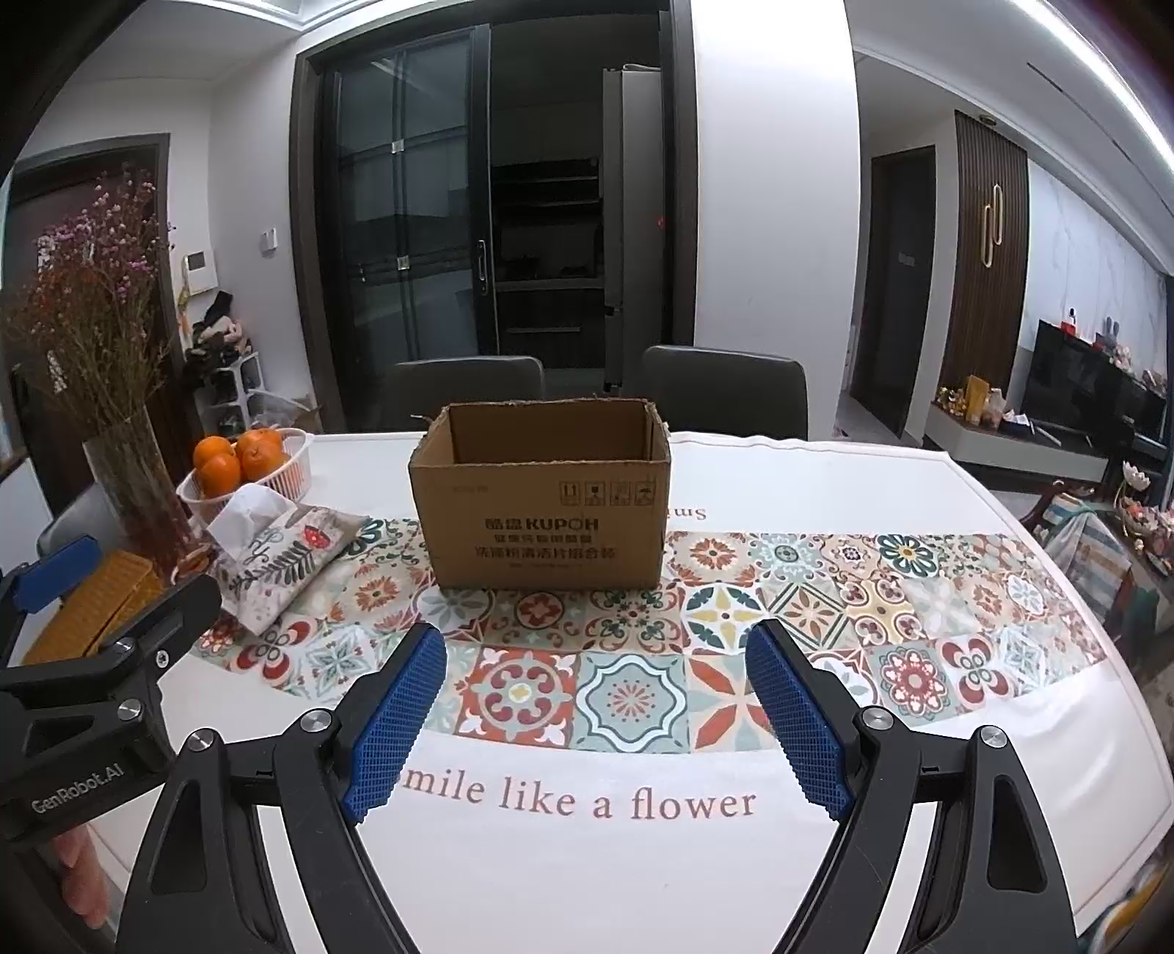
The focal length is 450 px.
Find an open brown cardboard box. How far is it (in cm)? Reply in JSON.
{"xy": [545, 496], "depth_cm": 38.8}
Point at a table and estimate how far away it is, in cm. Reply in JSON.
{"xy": [734, 869], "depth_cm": 21.8}
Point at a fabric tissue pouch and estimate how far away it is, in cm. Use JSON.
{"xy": [283, 547], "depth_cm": 42.3}
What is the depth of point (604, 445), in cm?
52.1
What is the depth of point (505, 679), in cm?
36.3
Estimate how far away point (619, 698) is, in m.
0.346
